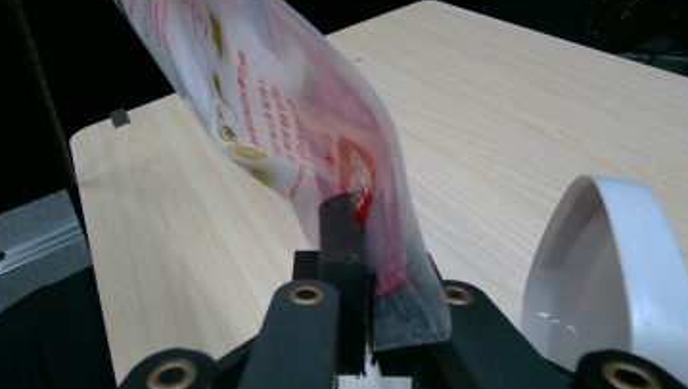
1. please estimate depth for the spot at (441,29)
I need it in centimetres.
Measured from the camera, the spot at (441,29) is 61.4 centimetres away.
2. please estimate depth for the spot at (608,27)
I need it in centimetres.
Measured from the camera, the spot at (608,27) is 156.4 centimetres away.
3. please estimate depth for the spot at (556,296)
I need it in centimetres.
Measured from the camera, the spot at (556,296) is 15.0 centimetres away.
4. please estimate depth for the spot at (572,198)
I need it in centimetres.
Measured from the camera, the spot at (572,198) is 12.9 centimetres away.
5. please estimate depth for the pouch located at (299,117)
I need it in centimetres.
Measured from the camera, the pouch located at (299,117) is 13.1 centimetres away.
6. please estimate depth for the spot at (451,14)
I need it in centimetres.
Measured from the camera, the spot at (451,14) is 64.8 centimetres away.
